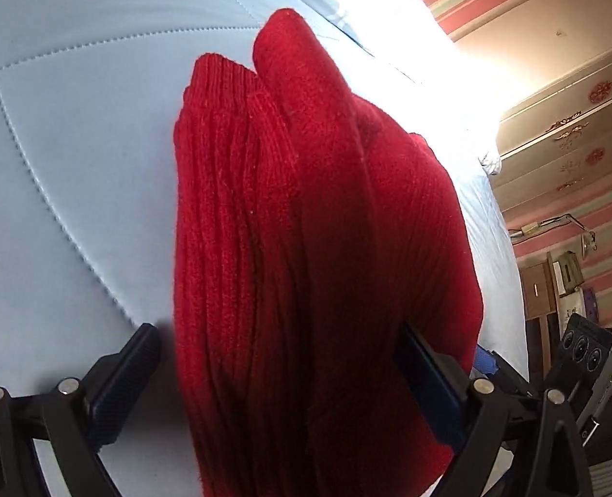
farther item, pixel <378, 20> vs pixel <268, 292>: pixel <378, 20>
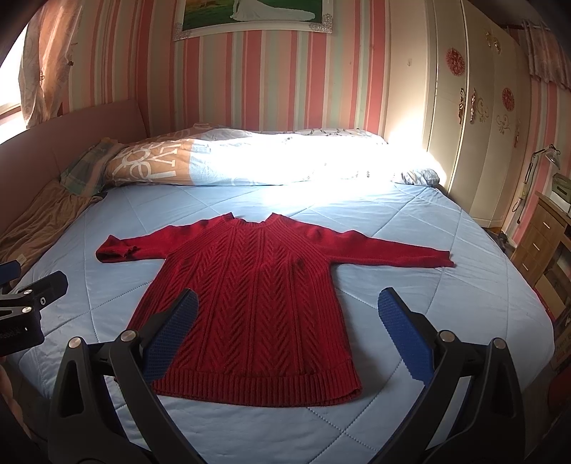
farther item, pixel <148, 240> vs pixel <158, 388>: pixel <148, 240>
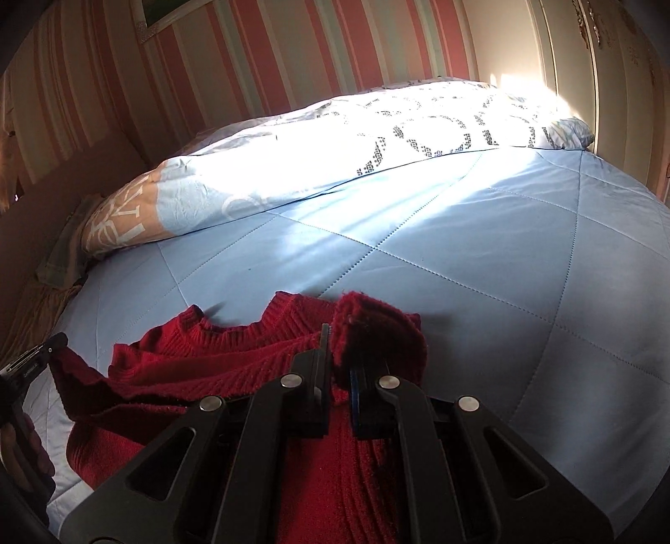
farther item, pixel <269, 254> vs pixel <455, 316>: pixel <269, 254>
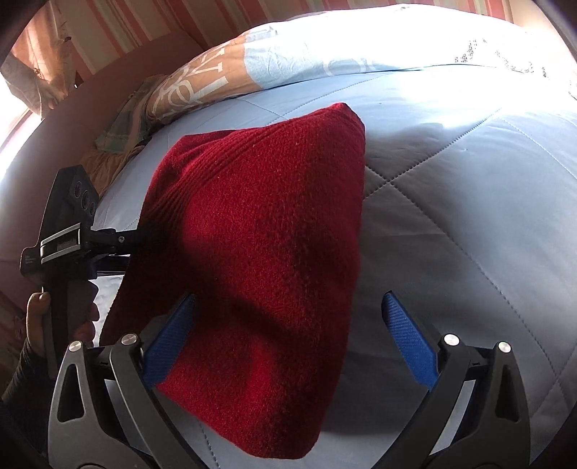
farther item, pixel <247, 53> vs pixel <437, 223>: pixel <247, 53>
